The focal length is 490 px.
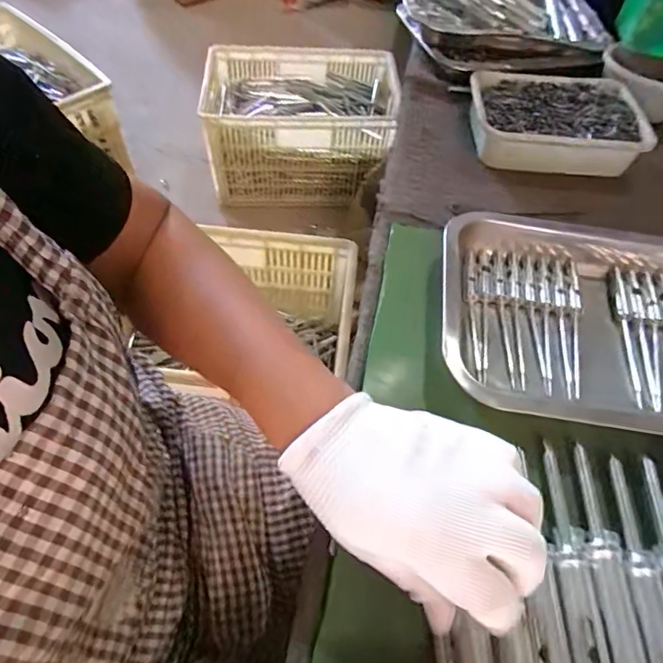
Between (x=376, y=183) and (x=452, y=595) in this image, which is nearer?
(x=452, y=595)

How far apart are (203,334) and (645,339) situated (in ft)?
1.128

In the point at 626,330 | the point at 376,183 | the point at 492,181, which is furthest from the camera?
the point at 376,183

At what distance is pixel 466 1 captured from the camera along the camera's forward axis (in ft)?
2.058

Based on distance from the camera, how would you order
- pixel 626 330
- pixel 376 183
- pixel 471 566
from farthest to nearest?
pixel 376 183 → pixel 626 330 → pixel 471 566

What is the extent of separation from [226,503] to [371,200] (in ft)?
3.092

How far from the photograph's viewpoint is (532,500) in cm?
23.2

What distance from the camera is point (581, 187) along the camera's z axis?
51.5 cm

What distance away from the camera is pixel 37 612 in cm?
18.8

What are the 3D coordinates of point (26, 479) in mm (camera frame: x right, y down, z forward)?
(-120, 58, 192)

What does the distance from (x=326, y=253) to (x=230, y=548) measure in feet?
1.883

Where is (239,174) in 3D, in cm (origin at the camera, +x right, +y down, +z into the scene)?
(-22.2, -37.8, 117.3)

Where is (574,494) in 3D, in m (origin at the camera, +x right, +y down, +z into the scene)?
(0.157, 0.105, 0.315)

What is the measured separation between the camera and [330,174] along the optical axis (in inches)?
47.03

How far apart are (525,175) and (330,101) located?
0.840m

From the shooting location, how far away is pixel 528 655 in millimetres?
243

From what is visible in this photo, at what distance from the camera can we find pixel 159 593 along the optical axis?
346mm

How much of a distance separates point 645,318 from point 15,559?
1.449 ft

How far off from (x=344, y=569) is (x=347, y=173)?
1.053 meters

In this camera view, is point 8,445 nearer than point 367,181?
Yes

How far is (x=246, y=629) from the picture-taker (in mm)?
394

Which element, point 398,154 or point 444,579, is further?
point 398,154

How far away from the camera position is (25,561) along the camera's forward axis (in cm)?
18.6
